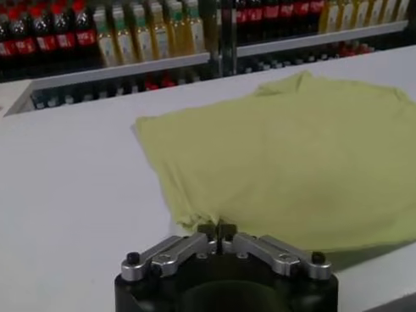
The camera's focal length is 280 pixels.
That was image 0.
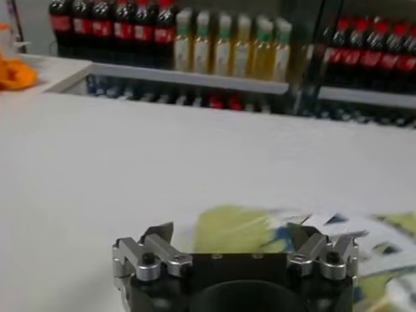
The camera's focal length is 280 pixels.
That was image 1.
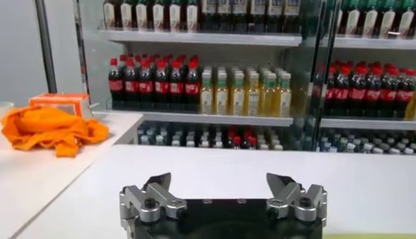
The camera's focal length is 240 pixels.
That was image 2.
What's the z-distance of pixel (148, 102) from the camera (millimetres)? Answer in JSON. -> {"answer_mm": 1096}
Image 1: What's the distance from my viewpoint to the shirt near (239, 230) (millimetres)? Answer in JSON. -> {"answer_mm": 277}
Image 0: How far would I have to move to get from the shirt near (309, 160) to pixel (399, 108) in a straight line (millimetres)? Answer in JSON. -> {"answer_mm": 258}
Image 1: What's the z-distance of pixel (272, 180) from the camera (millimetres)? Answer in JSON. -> {"answer_mm": 372}
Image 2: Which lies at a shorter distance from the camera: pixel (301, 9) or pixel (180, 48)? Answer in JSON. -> {"answer": "pixel (301, 9)"}
